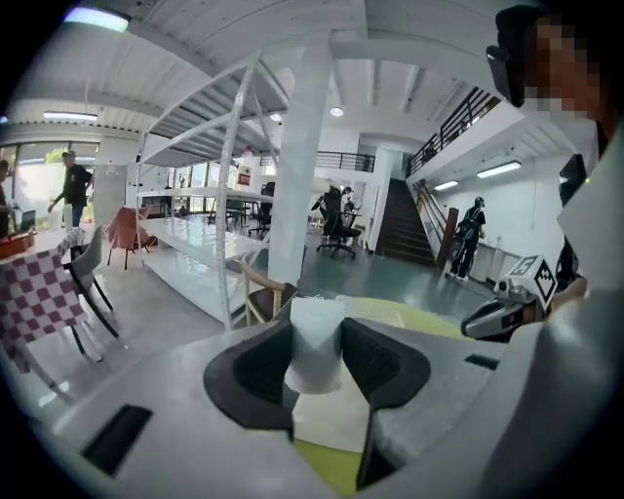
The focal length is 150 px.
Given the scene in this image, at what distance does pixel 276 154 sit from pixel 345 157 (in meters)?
6.781

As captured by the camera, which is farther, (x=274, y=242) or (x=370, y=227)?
(x=370, y=227)

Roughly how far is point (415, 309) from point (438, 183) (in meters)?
5.839

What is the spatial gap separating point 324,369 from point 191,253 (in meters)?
1.206

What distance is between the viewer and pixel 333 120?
18.863 feet

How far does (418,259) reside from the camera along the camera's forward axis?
2.670 m

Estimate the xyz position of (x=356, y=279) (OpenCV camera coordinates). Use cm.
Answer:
(51.5, 37.7, 170.9)

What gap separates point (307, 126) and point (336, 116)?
23.426ft

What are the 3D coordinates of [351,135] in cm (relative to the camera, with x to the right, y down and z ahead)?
(185.0, -545.0, 605.0)

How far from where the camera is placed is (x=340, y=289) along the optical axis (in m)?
1.432

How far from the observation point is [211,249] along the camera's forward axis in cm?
101.2

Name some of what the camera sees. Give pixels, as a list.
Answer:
- box (330, 421)

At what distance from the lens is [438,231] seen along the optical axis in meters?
2.913

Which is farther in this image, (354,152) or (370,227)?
(354,152)

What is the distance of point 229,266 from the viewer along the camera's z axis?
1719 millimetres

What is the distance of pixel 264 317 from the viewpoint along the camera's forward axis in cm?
71.9

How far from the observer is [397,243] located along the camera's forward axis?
9.798 feet

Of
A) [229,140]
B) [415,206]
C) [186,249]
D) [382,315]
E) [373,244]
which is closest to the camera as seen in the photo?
[382,315]
